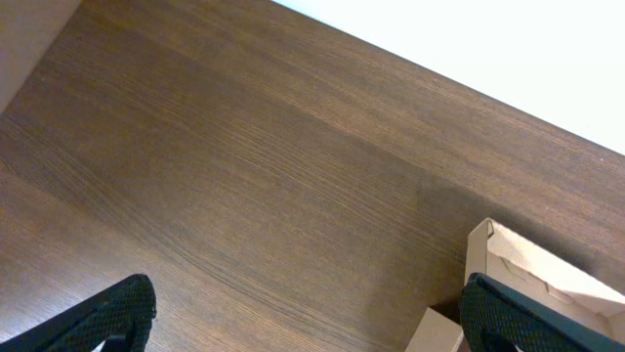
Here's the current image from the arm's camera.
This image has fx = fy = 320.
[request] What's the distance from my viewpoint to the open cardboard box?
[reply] Maybe 40.8 centimetres.
